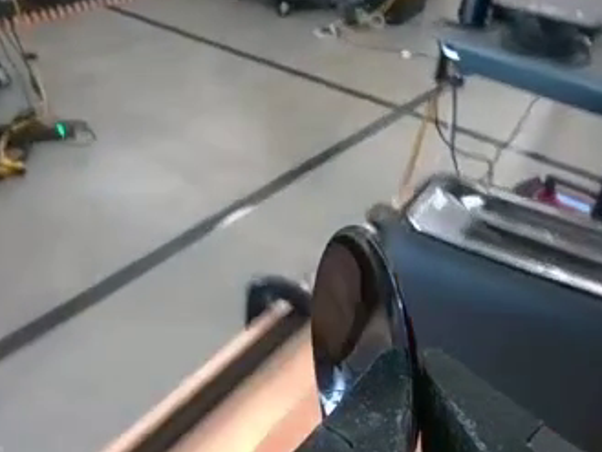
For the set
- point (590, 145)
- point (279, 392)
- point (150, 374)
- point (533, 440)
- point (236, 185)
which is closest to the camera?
point (533, 440)

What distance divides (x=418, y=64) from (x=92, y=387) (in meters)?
2.949

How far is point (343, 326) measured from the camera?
0.138m

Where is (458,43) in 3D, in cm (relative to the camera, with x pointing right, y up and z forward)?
(26.8, 30.8, 100.2)

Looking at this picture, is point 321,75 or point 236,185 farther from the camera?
point 321,75

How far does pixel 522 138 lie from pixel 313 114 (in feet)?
3.592

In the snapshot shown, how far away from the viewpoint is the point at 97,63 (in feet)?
11.827

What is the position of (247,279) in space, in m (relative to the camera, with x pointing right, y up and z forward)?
(-0.174, -0.183, 2.037)

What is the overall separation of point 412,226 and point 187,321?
1476mm

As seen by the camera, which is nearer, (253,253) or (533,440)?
(533,440)

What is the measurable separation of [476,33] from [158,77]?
107.68 inches

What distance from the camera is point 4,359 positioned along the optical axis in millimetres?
1710

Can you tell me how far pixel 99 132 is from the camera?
2902 mm

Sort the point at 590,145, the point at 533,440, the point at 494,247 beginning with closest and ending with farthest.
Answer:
the point at 533,440
the point at 494,247
the point at 590,145

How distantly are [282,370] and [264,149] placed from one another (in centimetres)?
231.7

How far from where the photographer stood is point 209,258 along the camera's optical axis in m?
2.123

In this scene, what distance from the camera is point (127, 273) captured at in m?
2.045

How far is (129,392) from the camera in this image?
5.293 ft

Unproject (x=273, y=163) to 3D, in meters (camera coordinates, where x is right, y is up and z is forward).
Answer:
(-0.114, 0.275, 2.725)

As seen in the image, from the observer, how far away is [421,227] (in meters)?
0.472

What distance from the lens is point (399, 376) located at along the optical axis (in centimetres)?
8.9

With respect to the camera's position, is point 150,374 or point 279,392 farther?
point 150,374

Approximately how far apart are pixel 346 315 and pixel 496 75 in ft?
3.103
